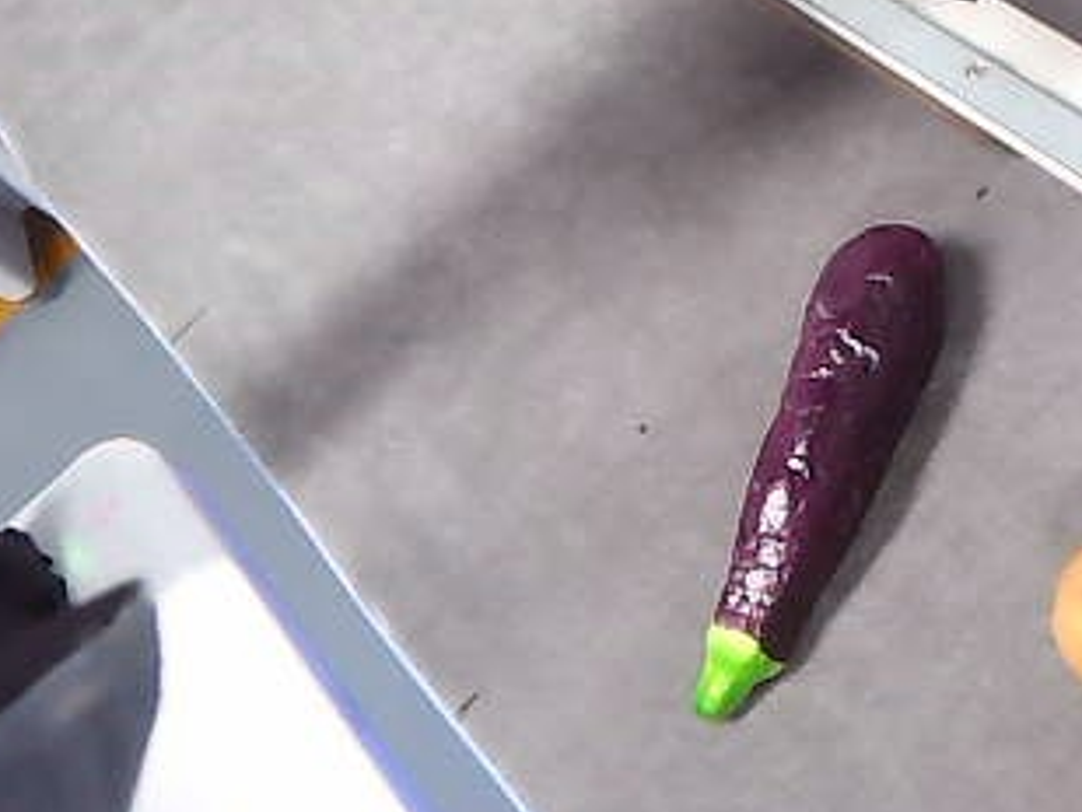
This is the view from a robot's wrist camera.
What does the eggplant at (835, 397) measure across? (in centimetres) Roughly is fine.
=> approx. 4 centimeters
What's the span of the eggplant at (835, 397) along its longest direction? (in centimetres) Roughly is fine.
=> approx. 16 centimeters
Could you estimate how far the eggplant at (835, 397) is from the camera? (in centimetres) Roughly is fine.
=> approx. 49 centimeters
